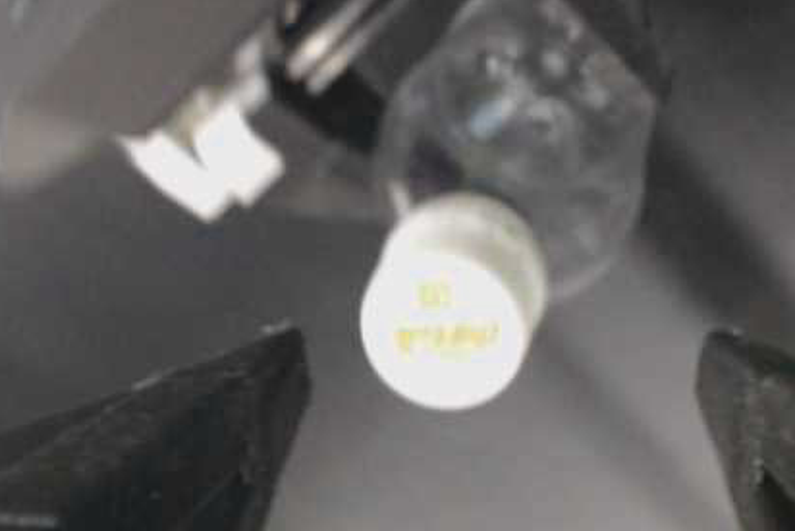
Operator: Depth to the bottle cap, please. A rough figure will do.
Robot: approximately 23 cm
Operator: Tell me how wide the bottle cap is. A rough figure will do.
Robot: approximately 3 cm
